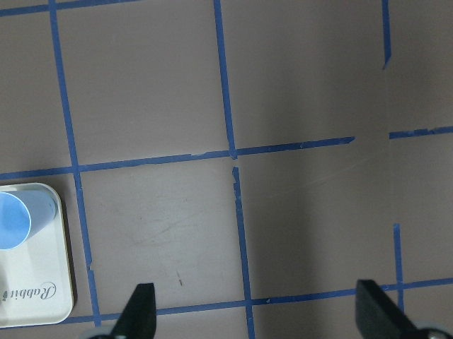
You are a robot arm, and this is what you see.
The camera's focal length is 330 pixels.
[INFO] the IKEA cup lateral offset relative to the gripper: Left: 31 cm.
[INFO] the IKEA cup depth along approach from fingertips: 29 cm.
